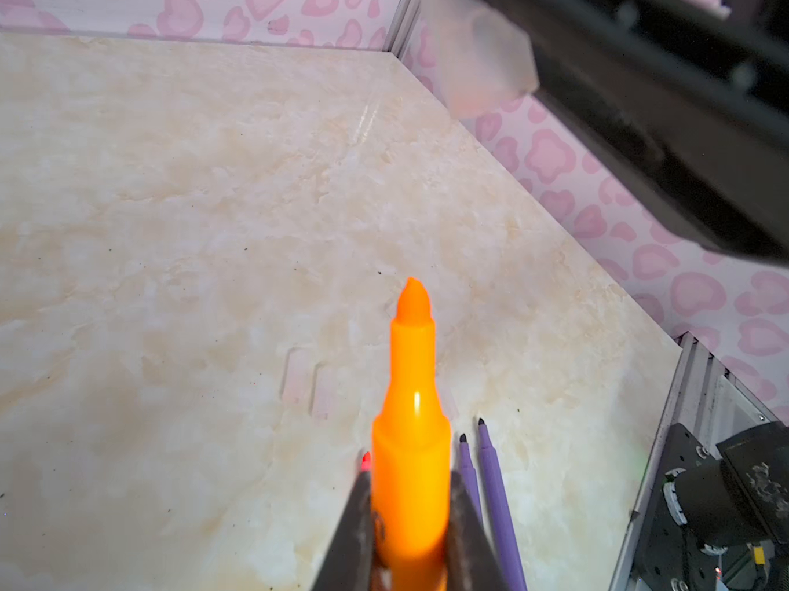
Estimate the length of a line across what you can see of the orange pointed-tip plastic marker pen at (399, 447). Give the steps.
Actual size ≈ 1.4 cm
Opposite edges: (372, 447), (450, 449)
Size in the image = sqrt((450 - 372)^2 + (449 - 447)^2) = 78 px
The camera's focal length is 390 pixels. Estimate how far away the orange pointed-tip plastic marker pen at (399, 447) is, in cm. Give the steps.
Distance from the camera = focal length * actual size / size in the image = 390 * 1.4 / 78 = 7.0 cm
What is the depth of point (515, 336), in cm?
44.1
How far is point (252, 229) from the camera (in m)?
0.370
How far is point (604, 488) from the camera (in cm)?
37.3
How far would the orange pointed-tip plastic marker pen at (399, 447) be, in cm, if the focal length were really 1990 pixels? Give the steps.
Distance from the camera = focal length * actual size / size in the image = 1990 * 1.4 / 78 = 35.7 cm
